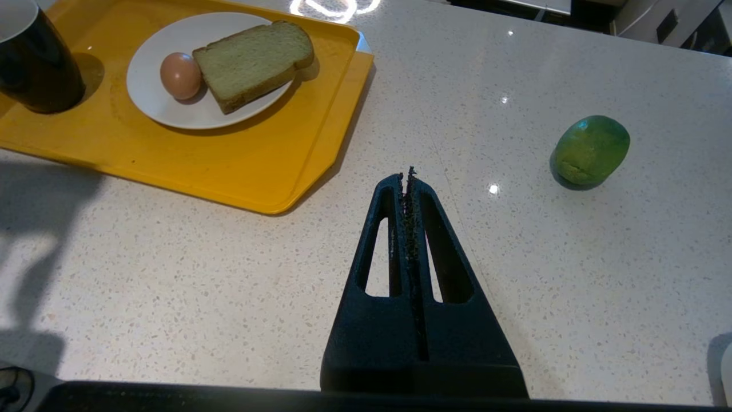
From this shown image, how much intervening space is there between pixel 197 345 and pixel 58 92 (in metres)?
0.340

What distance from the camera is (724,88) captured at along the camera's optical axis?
49.3 cm

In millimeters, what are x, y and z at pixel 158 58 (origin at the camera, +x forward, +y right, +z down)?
(464, -266, -190)

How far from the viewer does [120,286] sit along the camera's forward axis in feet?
1.121

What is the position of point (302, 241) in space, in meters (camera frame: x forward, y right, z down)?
(0.369, -0.064, 0.035)

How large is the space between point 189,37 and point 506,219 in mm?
464

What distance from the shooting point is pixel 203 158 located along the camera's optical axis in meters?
0.411

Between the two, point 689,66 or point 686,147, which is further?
point 689,66

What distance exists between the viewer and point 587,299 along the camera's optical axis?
0.350 metres

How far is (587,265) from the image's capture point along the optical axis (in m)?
0.366

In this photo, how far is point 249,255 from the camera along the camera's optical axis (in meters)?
0.360

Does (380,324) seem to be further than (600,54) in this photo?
No

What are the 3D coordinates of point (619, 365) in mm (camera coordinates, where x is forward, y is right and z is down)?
(322, 227, 141)

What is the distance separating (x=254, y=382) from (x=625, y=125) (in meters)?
0.512

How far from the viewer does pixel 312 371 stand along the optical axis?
0.312 m

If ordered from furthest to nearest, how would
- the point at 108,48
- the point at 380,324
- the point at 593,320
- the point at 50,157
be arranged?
the point at 108,48, the point at 50,157, the point at 593,320, the point at 380,324

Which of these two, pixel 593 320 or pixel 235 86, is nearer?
pixel 593 320

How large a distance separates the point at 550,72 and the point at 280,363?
489 mm

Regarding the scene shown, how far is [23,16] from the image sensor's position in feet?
1.303

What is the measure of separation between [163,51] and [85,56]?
0.112m

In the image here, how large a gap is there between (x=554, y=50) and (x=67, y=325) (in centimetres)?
65.7

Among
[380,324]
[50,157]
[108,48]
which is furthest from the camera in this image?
[108,48]

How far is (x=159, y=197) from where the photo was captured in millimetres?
387
